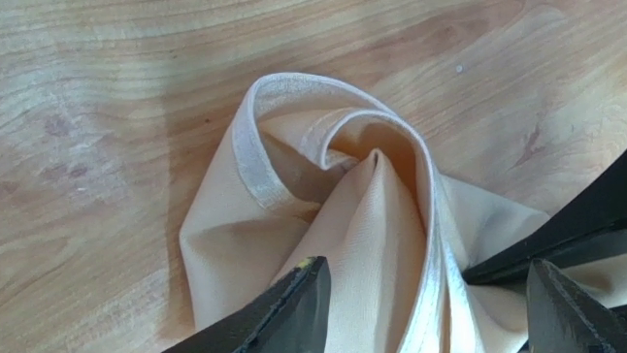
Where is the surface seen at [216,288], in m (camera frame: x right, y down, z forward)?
(-0.026, 0.031, 0.181)

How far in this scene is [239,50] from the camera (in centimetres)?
18.7

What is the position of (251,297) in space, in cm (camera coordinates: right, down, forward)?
(-1.7, 3.5, 18.6)

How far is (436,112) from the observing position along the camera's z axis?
0.780 feet

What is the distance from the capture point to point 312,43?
0.662ft

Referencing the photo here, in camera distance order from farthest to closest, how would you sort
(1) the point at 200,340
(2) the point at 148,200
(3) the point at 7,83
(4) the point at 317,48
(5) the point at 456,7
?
(5) the point at 456,7, (4) the point at 317,48, (2) the point at 148,200, (3) the point at 7,83, (1) the point at 200,340

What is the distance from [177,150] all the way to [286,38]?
0.048 m

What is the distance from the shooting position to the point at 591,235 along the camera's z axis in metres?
0.187

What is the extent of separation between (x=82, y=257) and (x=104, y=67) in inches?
1.84

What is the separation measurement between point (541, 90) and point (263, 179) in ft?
0.523

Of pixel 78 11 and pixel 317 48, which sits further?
pixel 317 48

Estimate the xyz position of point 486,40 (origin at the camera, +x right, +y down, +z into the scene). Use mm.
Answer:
(71, -56, 253)

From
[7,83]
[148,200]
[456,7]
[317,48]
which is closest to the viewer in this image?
[7,83]

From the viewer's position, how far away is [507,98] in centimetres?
26.4

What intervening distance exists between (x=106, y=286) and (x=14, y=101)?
0.049m

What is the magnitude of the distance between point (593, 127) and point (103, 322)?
0.820 ft

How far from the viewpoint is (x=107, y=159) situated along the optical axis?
6.61 inches

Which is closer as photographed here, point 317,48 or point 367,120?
point 367,120

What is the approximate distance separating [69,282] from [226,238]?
0.040m

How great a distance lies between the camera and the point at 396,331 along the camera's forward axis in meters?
0.187

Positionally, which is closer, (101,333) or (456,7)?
(101,333)

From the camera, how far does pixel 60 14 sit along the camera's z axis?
0.524ft

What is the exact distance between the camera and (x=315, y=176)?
189 mm
